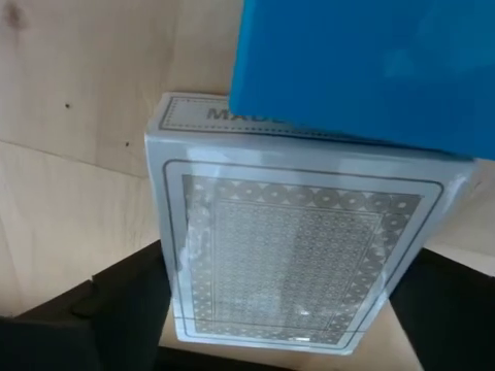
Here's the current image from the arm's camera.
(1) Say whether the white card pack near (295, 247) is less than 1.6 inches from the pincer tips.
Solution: yes
